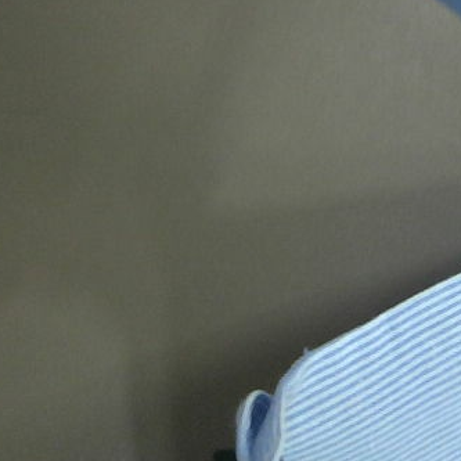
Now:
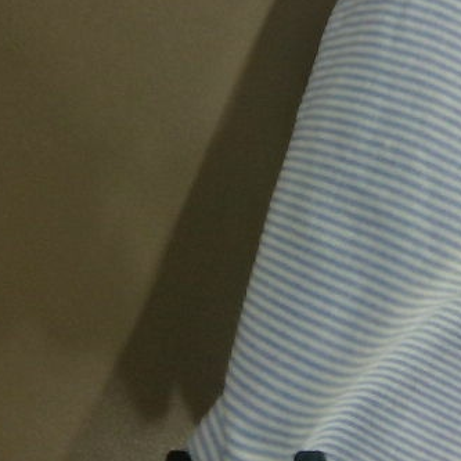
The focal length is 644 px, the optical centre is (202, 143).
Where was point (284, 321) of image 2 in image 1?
out of view
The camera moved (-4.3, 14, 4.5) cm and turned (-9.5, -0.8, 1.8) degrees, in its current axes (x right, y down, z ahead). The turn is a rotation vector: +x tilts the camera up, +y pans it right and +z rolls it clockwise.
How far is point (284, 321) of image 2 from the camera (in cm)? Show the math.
Same point in image 1: out of view, so can't triangulate
Depth by eye ≈ 17.1 cm
